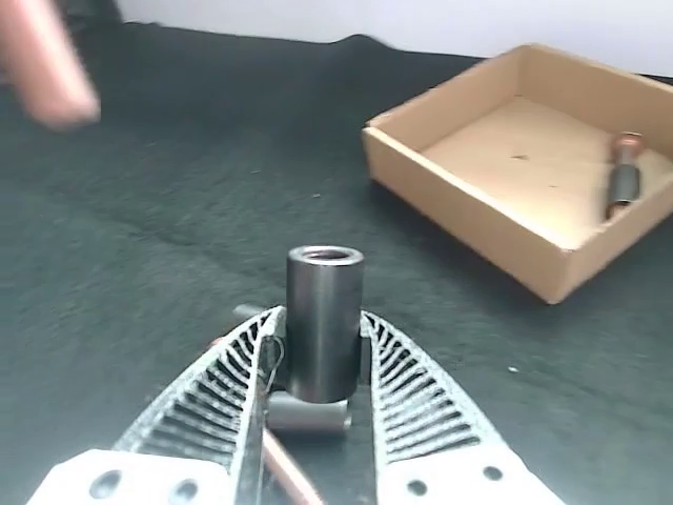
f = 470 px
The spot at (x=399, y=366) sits 11cm from the camera.
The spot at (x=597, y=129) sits 34cm from the camera.
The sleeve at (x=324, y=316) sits 12cm from the camera.
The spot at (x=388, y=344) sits 12cm from the camera.
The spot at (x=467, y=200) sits 26cm from the camera.
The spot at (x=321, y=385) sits 12cm from the camera.
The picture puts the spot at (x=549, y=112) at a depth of 37cm.
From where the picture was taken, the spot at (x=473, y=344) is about 23cm away.
